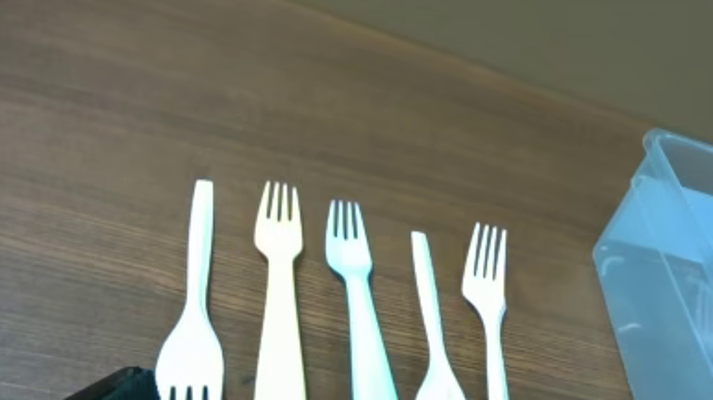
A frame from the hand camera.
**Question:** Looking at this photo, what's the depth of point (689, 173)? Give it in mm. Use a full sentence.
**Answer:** Relative to the camera, point (689, 173) sits at a depth of 365 mm.

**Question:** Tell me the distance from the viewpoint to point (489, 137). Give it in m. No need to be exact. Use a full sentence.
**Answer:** The distance between the lens and point (489, 137) is 0.49 m.

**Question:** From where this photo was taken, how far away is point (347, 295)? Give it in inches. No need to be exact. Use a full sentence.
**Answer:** The distance from the camera to point (347, 295) is 13 in.

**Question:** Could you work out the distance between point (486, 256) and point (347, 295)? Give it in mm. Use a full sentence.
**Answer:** From point (486, 256) to point (347, 295) it is 99 mm.

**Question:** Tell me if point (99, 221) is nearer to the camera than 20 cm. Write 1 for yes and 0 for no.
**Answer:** 0

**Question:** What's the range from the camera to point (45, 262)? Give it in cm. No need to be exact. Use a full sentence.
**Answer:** Point (45, 262) is at a depth of 30 cm.

